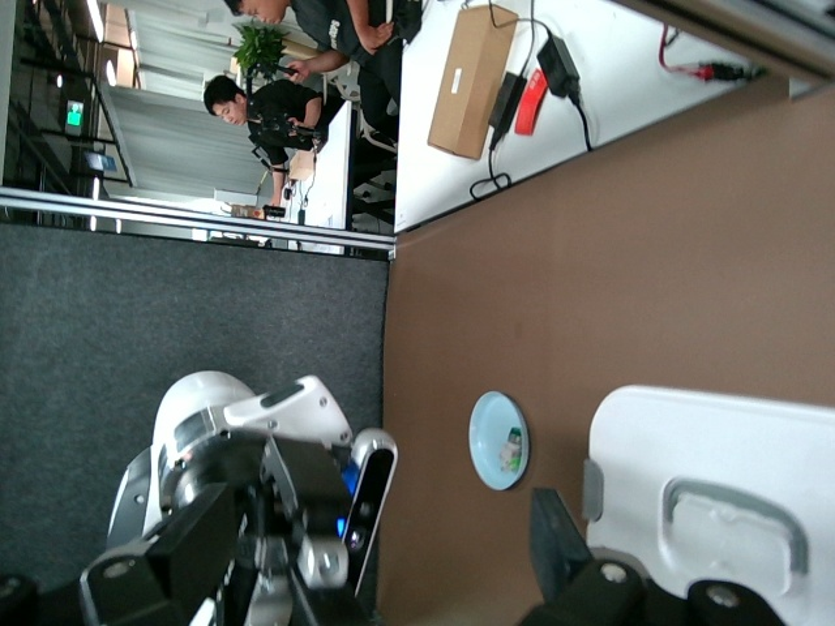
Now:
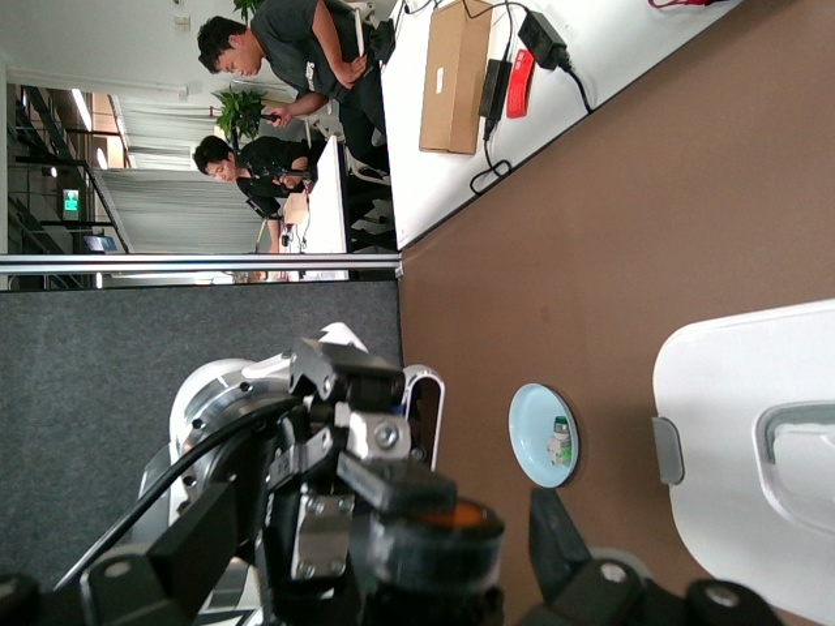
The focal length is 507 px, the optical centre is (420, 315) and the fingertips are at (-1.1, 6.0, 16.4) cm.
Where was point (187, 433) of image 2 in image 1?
[173, 462]
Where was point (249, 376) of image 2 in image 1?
[230, 422]
